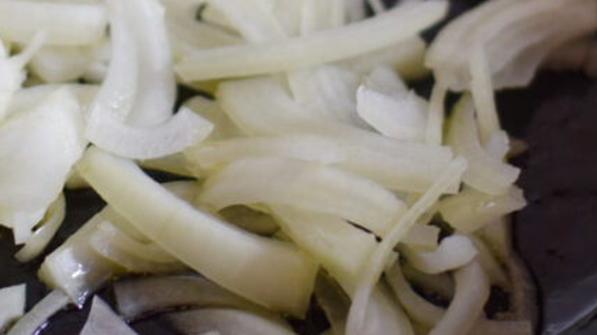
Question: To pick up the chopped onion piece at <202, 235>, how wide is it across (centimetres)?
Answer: 1.1cm

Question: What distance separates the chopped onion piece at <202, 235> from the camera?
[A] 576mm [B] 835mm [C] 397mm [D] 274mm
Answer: C

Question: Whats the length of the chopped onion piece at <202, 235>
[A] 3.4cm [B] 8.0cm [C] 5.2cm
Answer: C

